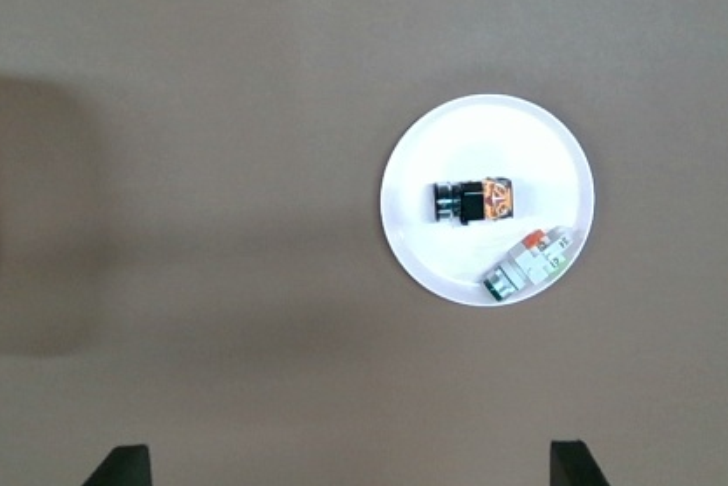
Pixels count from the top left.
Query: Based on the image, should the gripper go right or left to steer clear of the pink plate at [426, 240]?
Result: Left.
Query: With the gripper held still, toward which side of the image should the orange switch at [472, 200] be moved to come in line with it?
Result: Left.
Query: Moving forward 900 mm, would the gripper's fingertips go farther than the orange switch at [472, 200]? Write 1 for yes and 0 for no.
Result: 1
